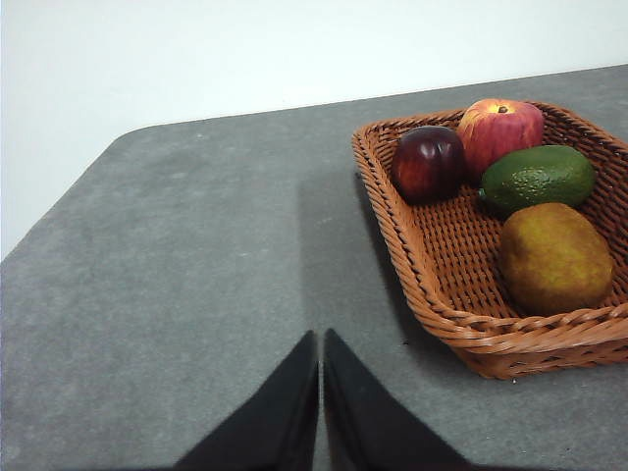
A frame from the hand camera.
more distant: the spot at pixel <217, 443> or the spot at pixel <467, 397>: the spot at pixel <467, 397>
the spot at pixel <457, 165> z distance from camera: 36.6 centimetres
range the spot at pixel <457, 165> to the spot at pixel <467, 397>: 19.7 centimetres
the spot at pixel <157, 207> depth estimate: 46.2 centimetres
farther of the spot at pixel <135, 166> and the spot at pixel <550, 432>: the spot at pixel <135, 166>
the spot at pixel <135, 166> ↔ the spot at pixel <217, 443> distance: 55.4 centimetres
